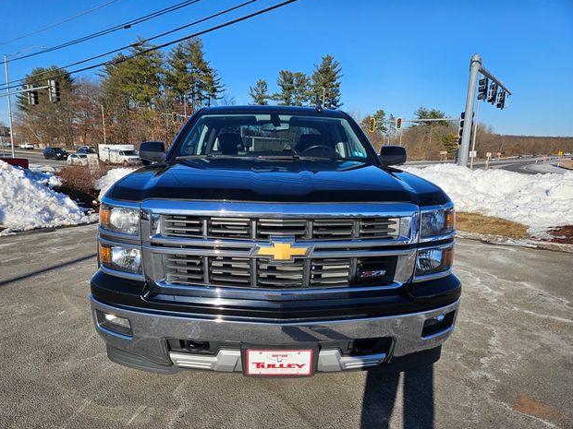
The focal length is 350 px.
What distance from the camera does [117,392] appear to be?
224cm

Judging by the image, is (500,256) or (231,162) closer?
(231,162)

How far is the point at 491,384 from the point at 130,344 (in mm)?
2419

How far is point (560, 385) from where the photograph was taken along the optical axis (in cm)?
247

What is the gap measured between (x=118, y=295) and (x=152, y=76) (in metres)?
56.2

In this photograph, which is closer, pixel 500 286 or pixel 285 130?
pixel 285 130

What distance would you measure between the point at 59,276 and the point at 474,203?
10.9m

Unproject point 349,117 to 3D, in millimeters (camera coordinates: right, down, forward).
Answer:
(690, -1059, 3790)

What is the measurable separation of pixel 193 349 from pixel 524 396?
2.21 m

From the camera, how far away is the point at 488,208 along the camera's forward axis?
1025 centimetres

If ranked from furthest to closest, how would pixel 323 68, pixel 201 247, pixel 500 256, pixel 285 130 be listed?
pixel 323 68 > pixel 500 256 > pixel 285 130 > pixel 201 247

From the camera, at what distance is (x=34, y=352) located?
2.69 meters

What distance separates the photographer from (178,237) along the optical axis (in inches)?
71.2

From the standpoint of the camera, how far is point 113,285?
1887mm

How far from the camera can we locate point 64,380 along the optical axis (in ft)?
7.73

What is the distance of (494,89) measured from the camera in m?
22.4

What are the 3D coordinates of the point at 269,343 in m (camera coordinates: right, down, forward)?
(-0.09, 0.64, 1.72)

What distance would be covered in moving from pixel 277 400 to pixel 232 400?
287 millimetres

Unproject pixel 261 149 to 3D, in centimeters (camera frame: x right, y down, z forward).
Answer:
(-23, -59, 316)

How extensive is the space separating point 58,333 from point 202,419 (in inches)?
70.2

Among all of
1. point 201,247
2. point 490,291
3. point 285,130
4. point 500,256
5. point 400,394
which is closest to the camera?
point 201,247

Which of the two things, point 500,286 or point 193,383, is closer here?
point 193,383

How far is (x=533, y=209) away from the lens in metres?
9.50
